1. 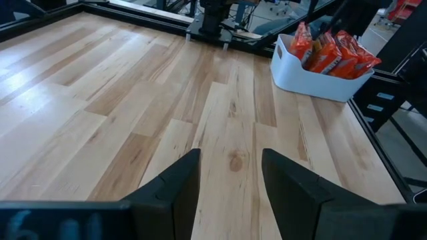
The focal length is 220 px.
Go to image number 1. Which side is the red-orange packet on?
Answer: right
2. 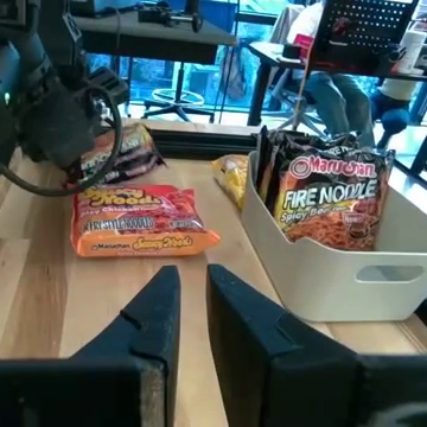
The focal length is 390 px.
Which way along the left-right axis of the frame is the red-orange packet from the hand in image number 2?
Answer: left
